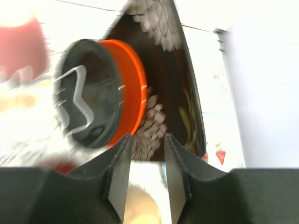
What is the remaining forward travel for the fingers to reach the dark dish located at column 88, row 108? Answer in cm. Around 8.2 cm forward.
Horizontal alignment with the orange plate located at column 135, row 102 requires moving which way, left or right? I'd say left.
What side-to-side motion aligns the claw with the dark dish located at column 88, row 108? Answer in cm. It's 8.0 cm to the left.
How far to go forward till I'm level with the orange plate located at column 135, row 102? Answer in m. It's 0.074 m.
